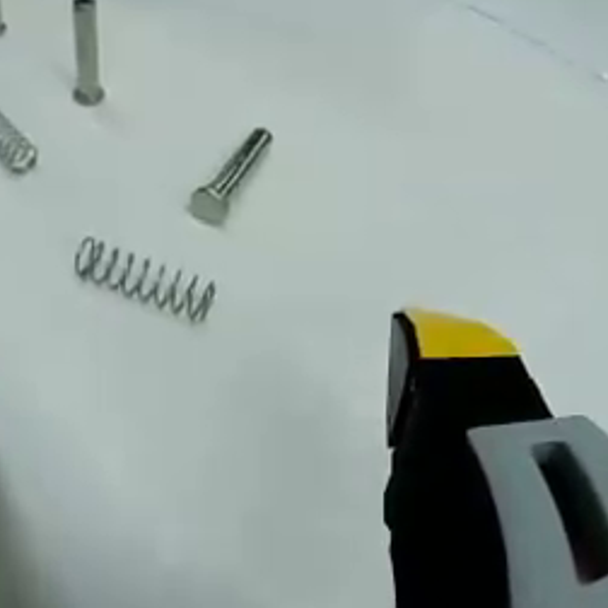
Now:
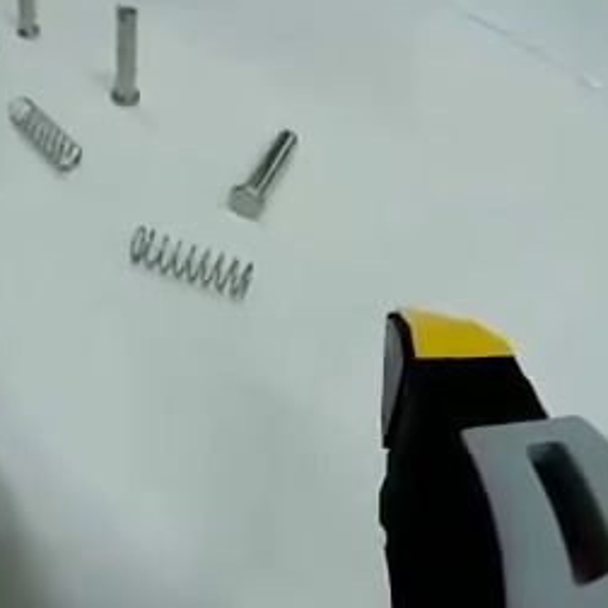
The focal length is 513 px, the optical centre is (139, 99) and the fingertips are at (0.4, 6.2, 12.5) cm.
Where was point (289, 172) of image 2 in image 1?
[261, 171]
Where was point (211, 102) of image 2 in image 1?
[181, 99]
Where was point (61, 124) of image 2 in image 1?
[18, 124]
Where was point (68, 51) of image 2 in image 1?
[33, 49]
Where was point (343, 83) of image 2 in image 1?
[328, 76]
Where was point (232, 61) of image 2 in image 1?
[208, 56]
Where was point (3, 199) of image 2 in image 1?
out of view
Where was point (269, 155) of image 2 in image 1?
[238, 155]
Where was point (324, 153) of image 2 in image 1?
[302, 149]
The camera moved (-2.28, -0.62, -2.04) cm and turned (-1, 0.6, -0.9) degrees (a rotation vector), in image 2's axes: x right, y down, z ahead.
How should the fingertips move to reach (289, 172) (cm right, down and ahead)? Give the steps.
In image 1: (261, 171)
Lens distortion: small
With the camera's turn undone = (261, 171) rotated by (1, -0.6, 0.9) degrees = (254, 164)
Shift in x = 254 - 289 = -35 px
Pixels from centre = 254 - 139 = 115 px
Depth = (focal length · move right - pixels from centre · move ahead) / shift = (513 · (-2.28) - 115 · (-2.04)) / (-35) = (-1169.64 - (-234.6)) / (-35) = -935.04 / (-35) = 26.7 cm
Right of the camera ≈ 8.1 cm
Down from the camera ≈ 4.0 cm
Offset = (right, down, depth) - fingertips = (8.1, 4.0, 26.7) - (0.4, 6.2, 12.5) = (7.7, -2.2, 14.2) cm
Between the fingers? no
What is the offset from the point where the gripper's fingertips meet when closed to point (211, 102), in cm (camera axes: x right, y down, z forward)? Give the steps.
In image 1: (181, 99)
Lens distortion: small
With the camera's turn undone = (181, 99) rotated by (1, -0.6, 0.9) degrees = (176, 91)
Shift in x = 176 - 211 = -35 px
Pixels from centre = 176 - 139 = 37 px
Depth = (focal length · move right - pixels from centre · move ahead) / shift = (513 · (-2.28) - 37 · (-2.04)) / (-35) = (-1169.64 - (-75.48)) / (-35) = -1094.16 / (-35) = 31.3 cm
Right of the camera = (x - centre x) · depth / focal length = (211 - 139) · 31.3 / 513 = 4.4 cm
Down from the camera = (y - centre y) · depth / focal length = (102 - 99) · 31.3 / 513 = 0.2 cm
Offset = (right, down, depth) - fingertips = (4.4, 0.2, 31.3) - (0.4, 6.2, 12.5) = (4.0, -6.0, 18.8) cm
Between the fingers? no
